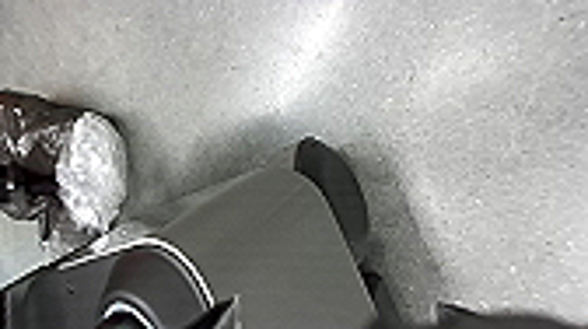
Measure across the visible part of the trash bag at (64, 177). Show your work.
Physical size ≈ 24.4 cm
Edge pixels: (64, 106), (64, 243)
Size in the image = 243 - 106 = 137 px
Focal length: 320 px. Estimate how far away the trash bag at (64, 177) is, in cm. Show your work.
Distance = focal length · physical size / size in the image = 320 · 24.4 / 137 = 57.0 cm
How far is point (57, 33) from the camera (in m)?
0.636
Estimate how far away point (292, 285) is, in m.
0.185
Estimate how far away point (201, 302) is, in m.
0.151
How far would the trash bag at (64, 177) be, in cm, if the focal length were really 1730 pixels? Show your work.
Distance = focal length · physical size / size in the image = 1730 · 24.4 / 137 = 308.1 cm
